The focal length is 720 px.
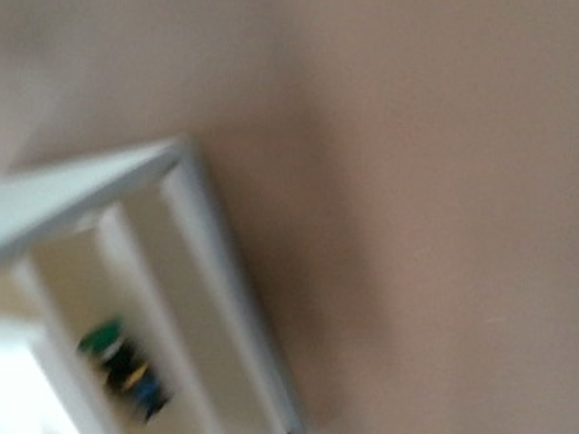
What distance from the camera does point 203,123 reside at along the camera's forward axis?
52.3cm

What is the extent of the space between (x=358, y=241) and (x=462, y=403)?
12.9cm

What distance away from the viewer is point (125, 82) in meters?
0.56

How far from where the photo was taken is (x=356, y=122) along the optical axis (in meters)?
0.43

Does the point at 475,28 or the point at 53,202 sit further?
the point at 53,202

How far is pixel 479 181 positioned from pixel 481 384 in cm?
14.4

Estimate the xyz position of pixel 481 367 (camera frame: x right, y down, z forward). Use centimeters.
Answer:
(12.1, 9.6, 45.2)

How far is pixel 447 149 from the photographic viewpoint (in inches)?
15.63

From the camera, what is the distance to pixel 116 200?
0.49 metres

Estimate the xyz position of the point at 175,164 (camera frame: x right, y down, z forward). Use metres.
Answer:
(-0.083, -0.037, 0.529)

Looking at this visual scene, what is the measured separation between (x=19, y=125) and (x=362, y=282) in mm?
404

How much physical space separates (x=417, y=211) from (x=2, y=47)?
43.5 centimetres

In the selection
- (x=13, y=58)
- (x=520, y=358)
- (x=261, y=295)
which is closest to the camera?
(x=520, y=358)

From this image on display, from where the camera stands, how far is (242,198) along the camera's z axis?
1.742ft

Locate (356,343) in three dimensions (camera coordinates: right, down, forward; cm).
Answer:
(4.9, 9.2, 52.2)

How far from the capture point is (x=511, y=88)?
0.36 metres

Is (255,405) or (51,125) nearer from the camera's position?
(255,405)

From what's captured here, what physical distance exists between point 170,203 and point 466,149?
0.24m

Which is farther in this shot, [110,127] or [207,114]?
[110,127]

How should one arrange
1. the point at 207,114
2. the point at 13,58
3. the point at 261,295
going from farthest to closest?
the point at 13,58, the point at 261,295, the point at 207,114

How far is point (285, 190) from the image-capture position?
498mm

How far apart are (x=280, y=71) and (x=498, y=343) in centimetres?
21.3

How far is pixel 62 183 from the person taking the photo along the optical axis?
55.0cm
